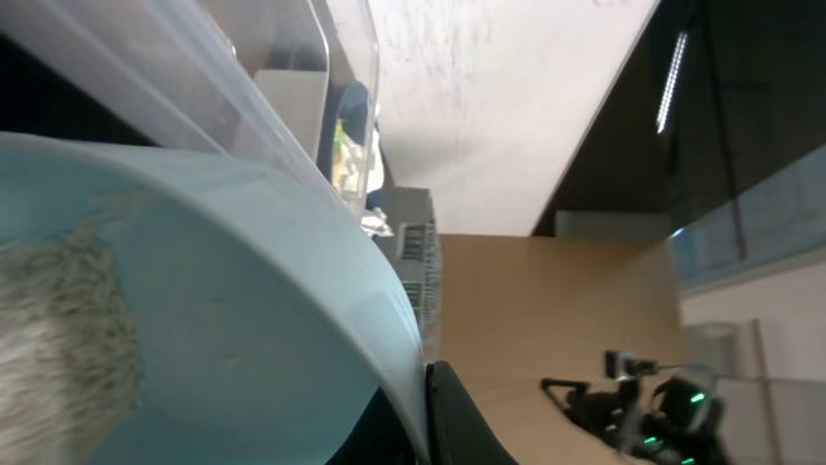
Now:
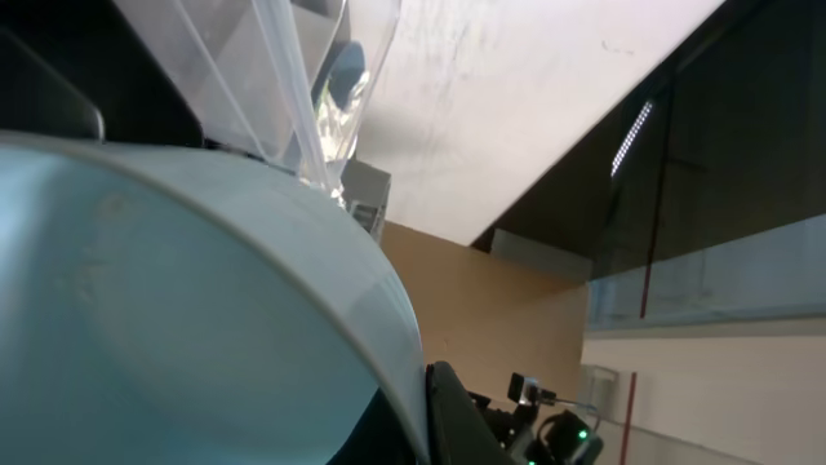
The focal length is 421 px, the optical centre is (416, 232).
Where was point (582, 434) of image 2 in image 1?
[697, 398]
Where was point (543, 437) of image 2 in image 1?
[658, 409]
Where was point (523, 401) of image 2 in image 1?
[623, 376]
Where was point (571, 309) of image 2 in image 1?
[655, 270]
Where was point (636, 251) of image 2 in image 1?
[714, 190]
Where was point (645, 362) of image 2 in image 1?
[762, 305]
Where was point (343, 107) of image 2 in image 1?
[363, 142]
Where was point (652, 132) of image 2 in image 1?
[693, 63]
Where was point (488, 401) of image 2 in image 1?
[586, 384]
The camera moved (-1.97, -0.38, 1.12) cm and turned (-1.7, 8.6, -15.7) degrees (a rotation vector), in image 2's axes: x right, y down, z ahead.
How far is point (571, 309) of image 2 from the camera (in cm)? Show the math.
Match in image 1: (655, 270)
Lens distortion: small
Without the rotation = (655, 270) rotated by (1.7, -8.6, 15.7) degrees = (562, 306)
Shift in x = 562 − 571 = -9 px, too small to triangulate
Estimated depth ≈ 127.8 cm
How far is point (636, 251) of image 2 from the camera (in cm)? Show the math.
Match in image 1: (714, 190)
Lens distortion: small
Without the rotation = (714, 190) rotated by (1.7, -8.6, 15.7) degrees = (630, 249)
Shift in x = 630 − 636 = -6 px, too small to triangulate
Estimated depth ≈ 244.7 cm
